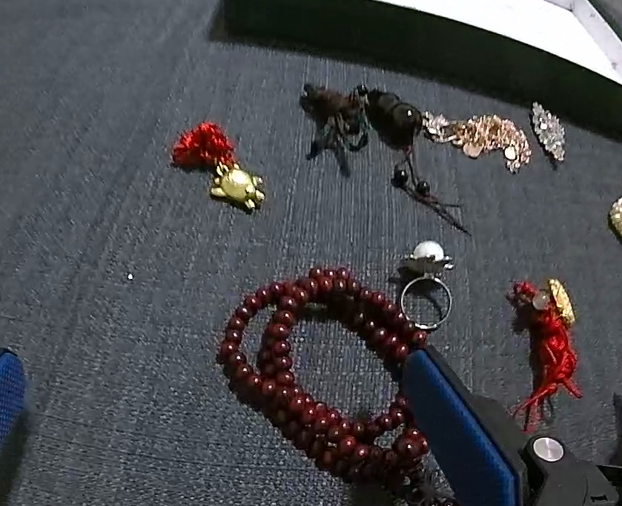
Between the spot at pixel 461,263 and the spot at pixel 563,341, the one lying at greater depth is the spot at pixel 461,263.
Comparing the spot at pixel 396,257 and the spot at pixel 414,159, the more distant object is the spot at pixel 414,159.
For the spot at pixel 485,435 versus the spot at pixel 213,84, closer to the camera is the spot at pixel 485,435.
The spot at pixel 63,33 has a depth from the camera of 20.9 centimetres.
Between the spot at pixel 396,257 and the spot at pixel 63,33, the distance is 21.3 centimetres.
